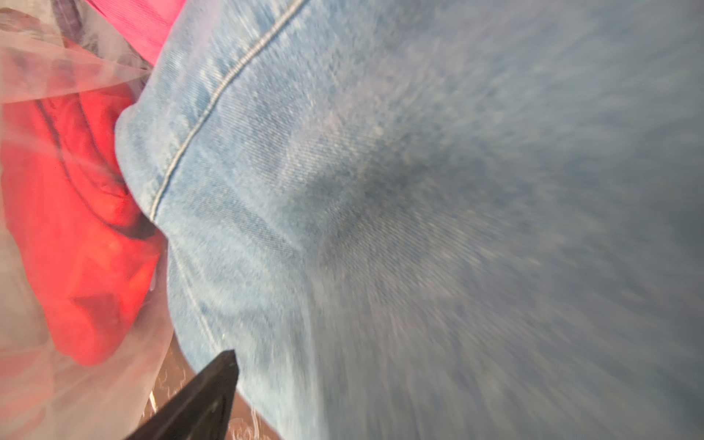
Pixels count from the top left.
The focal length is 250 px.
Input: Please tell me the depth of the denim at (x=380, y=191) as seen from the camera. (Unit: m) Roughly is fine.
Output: Around 0.09 meters.
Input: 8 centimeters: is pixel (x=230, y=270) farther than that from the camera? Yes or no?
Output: yes
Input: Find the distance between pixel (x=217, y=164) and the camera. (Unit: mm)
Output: The depth is 120 millimeters.
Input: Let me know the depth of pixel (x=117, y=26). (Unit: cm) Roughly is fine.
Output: I'd say 16 centimeters.
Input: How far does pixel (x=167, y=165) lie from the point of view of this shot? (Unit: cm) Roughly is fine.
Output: 13 centimeters or so.
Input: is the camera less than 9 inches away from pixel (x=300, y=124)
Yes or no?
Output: yes
